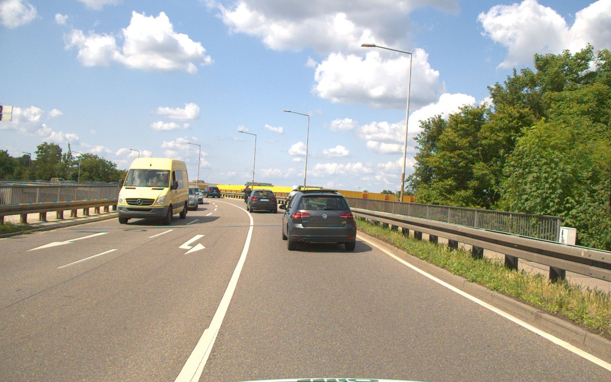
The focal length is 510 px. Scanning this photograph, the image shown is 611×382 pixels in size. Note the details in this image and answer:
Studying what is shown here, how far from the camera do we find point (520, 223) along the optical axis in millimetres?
14261

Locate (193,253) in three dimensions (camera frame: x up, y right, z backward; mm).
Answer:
(-1454, -2705, -11907)

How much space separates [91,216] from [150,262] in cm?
1319

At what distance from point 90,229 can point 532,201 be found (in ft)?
45.8

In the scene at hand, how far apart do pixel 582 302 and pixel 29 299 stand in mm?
7083

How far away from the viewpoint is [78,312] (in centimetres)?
626

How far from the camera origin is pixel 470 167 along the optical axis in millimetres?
24111

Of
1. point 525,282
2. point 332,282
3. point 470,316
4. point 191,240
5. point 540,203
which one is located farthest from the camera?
point 191,240

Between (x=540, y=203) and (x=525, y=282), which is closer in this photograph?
(x=525, y=282)

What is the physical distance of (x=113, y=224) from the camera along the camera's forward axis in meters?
20.2

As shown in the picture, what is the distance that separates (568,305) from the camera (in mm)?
6041

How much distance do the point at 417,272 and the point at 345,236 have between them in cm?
271

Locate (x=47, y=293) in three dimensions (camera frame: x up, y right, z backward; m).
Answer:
(-1.42, -3.70, -7.23)

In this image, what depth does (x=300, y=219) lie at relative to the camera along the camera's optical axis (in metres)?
12.0

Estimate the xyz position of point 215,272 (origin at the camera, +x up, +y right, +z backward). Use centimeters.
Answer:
(-147, -173, -940)

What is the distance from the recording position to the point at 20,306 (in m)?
6.51

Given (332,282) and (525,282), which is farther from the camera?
(332,282)

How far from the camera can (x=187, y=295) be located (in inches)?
292

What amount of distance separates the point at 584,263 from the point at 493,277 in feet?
6.04

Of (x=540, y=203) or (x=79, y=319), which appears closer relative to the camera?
(x=79, y=319)

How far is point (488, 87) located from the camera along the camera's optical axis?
2463cm

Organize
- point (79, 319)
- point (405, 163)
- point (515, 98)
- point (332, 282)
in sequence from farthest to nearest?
1. point (405, 163)
2. point (515, 98)
3. point (332, 282)
4. point (79, 319)

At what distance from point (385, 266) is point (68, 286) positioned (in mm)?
5805
